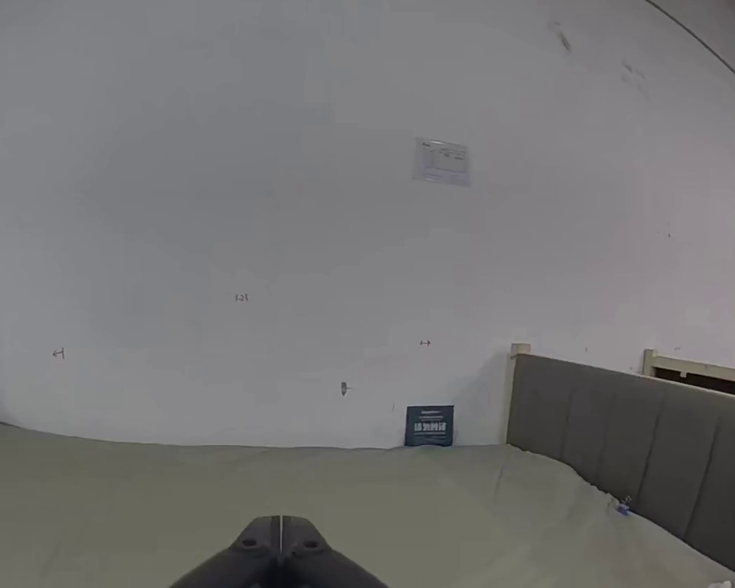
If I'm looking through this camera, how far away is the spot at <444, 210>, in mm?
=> Around 1370 mm
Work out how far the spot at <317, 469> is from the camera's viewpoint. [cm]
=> Around 96.0 cm
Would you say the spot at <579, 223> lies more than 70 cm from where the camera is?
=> Yes
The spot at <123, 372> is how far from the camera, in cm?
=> Around 108.1 cm
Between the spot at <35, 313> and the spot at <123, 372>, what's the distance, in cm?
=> Around 40.0 cm
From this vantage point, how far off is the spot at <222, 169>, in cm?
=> Around 120.2 cm
